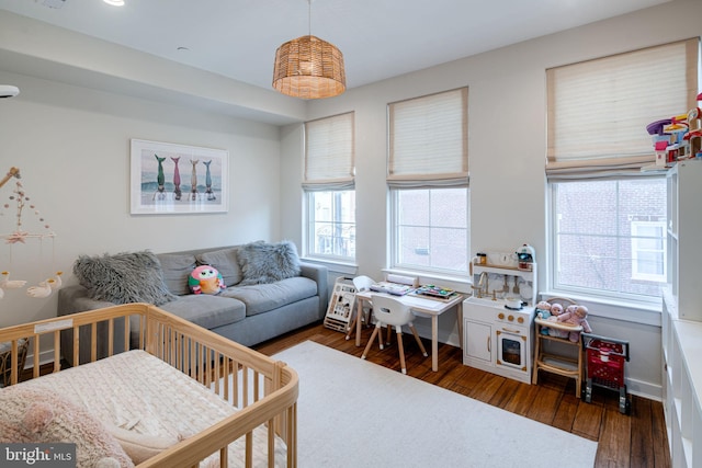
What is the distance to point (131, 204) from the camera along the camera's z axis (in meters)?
3.53

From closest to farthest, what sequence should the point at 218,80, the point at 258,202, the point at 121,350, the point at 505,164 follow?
the point at 121,350 < the point at 505,164 < the point at 218,80 < the point at 258,202

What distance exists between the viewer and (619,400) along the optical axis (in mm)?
2420

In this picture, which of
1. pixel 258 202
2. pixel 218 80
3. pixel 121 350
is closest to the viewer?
pixel 121 350

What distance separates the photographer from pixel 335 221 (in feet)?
14.7

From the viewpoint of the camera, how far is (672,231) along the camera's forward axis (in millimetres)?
1929

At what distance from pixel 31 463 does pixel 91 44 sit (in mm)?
3167

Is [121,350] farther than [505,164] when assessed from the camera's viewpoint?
No

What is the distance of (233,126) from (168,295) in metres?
2.27

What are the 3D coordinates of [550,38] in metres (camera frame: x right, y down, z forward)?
(1.61, -1.58, 2.79)

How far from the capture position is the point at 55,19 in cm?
253

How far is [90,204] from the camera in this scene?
3.27m

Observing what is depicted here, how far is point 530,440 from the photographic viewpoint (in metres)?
2.04

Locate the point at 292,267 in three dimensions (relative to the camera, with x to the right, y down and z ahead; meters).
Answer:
(-0.70, 0.40, 4.11)

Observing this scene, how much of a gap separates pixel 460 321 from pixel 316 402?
1.56 metres

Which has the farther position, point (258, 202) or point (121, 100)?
point (258, 202)

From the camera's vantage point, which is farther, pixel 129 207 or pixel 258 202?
pixel 258 202

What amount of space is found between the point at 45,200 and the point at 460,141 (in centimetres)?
377

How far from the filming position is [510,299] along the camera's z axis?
2.98 metres

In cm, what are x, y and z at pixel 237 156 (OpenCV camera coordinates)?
(-145, -100, 443)

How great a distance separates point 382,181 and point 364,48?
1.34 metres

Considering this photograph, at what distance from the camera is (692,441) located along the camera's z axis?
1250 millimetres

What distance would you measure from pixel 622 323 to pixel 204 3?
3781mm
